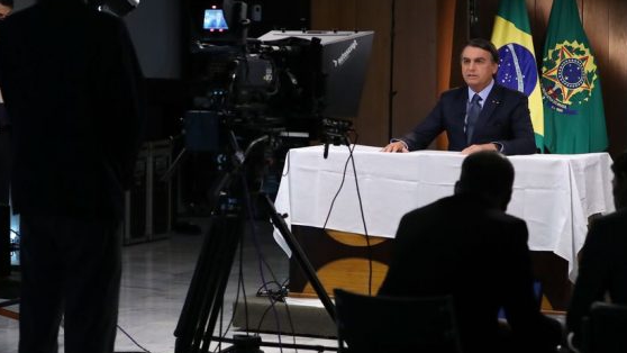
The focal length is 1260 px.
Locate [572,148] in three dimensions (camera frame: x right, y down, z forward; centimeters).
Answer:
(216, -23, 1049)

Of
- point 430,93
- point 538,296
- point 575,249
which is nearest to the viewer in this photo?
point 538,296

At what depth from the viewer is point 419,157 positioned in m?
5.87

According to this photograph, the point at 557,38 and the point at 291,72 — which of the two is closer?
the point at 291,72

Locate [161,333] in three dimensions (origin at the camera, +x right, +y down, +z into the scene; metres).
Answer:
(-0.78, 0.80, 6.46)

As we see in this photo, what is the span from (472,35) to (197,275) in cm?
611

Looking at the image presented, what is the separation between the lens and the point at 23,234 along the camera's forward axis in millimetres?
3968

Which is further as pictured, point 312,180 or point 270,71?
point 312,180

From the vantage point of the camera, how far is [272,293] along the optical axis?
639 centimetres

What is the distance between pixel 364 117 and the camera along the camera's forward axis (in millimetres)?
9157

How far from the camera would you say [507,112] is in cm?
622

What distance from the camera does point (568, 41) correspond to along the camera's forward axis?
34.7 ft

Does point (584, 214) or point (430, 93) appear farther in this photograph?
point (430, 93)

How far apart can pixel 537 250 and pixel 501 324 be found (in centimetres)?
186

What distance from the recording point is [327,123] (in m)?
4.73

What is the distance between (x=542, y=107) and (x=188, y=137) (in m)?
6.22

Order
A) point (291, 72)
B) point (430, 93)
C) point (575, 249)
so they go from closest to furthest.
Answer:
point (291, 72)
point (575, 249)
point (430, 93)

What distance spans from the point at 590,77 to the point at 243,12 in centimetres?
658

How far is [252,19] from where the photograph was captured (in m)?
4.53

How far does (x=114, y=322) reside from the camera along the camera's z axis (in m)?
4.01

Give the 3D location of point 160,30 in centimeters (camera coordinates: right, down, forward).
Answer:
(-140, -133, 1148)

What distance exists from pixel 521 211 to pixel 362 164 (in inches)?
31.0

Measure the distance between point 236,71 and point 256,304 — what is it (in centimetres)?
216
